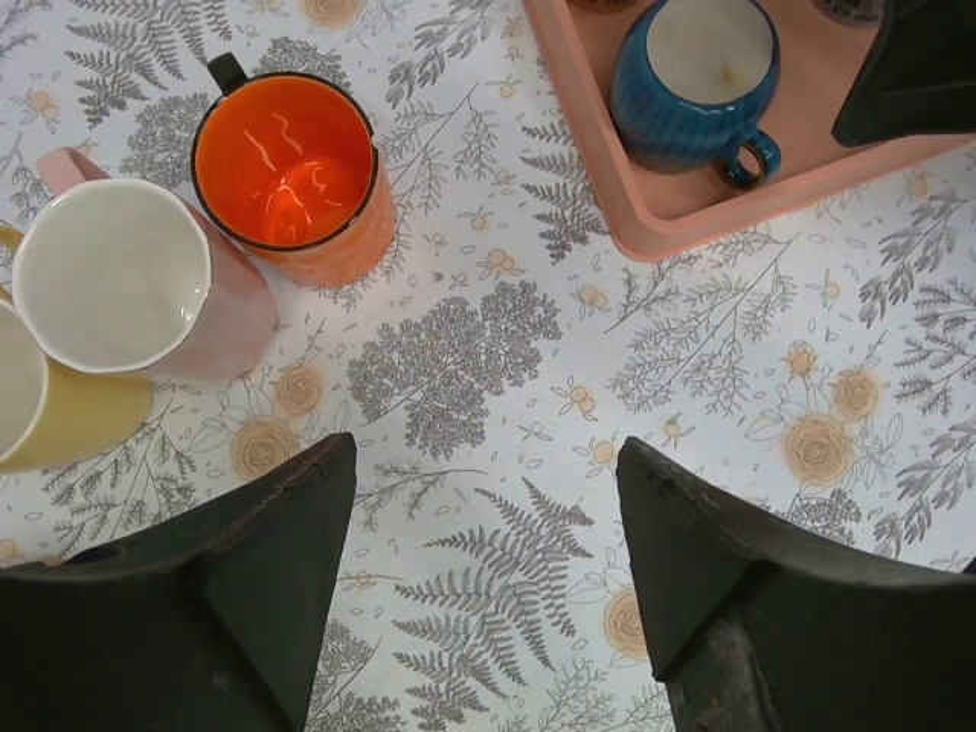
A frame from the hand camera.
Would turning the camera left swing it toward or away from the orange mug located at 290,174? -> Toward
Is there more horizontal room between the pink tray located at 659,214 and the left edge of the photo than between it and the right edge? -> Yes
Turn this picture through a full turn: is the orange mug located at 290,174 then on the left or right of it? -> Left
